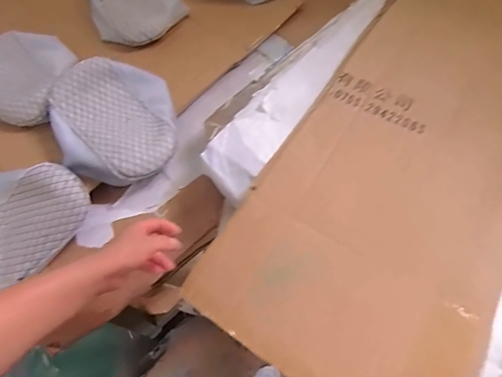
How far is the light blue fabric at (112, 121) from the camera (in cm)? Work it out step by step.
Edges: (112, 60), (112, 186)
Physical size ≈ 25.6 cm
Size in pixels = 186 - 60 = 126 px
Focal length ≈ 400 px
Depth = focal length × physical size / size in pixels = 400 × 25.6 / 126 = 81.3 cm
